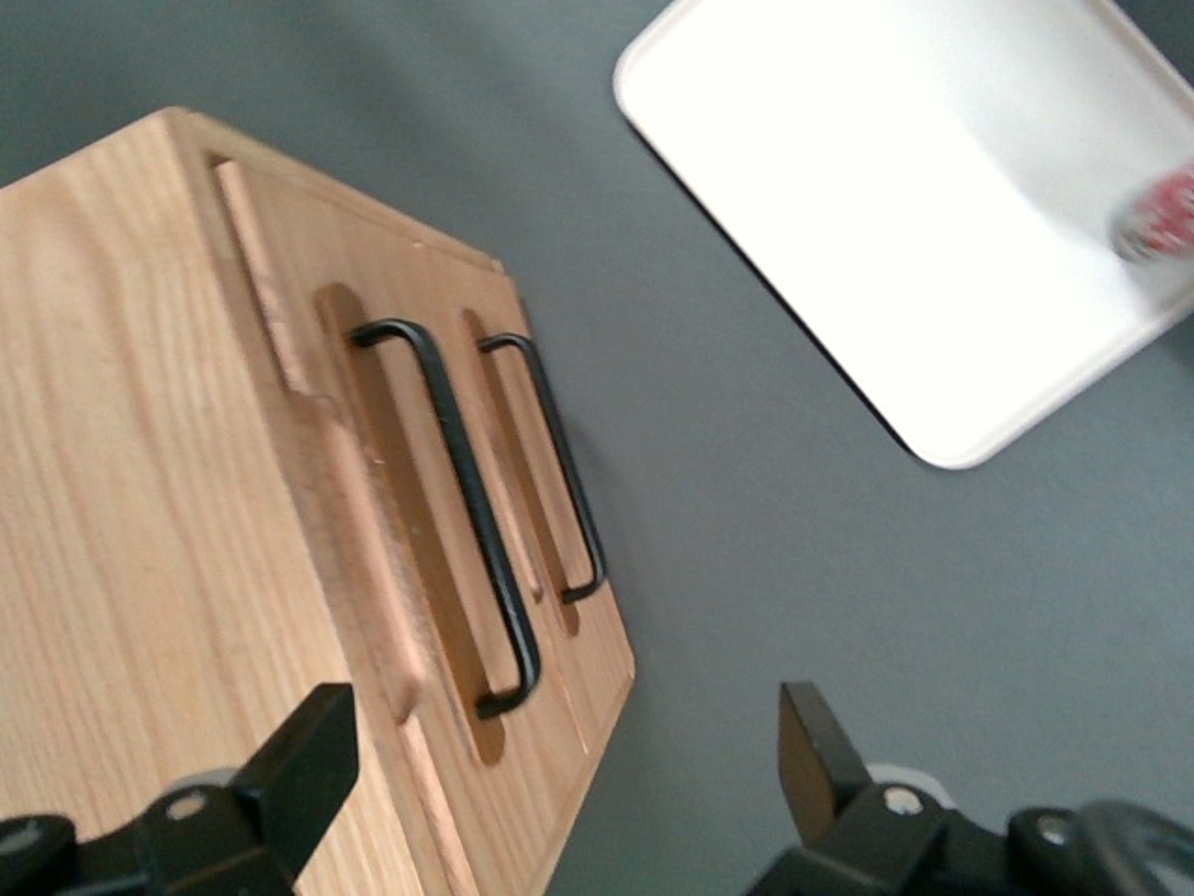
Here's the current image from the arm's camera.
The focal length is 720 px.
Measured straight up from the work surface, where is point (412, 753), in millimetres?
Its height is 323 millimetres.
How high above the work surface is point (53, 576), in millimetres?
It's 337 millimetres up.
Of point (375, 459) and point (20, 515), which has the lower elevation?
Point (375, 459) is lower.
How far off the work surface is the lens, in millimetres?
The camera is at 544 millimetres.
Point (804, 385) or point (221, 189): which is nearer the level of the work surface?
Point (804, 385) is lower.
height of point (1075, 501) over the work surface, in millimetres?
Its height is 0 millimetres.
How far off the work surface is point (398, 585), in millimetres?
It's 300 millimetres up.
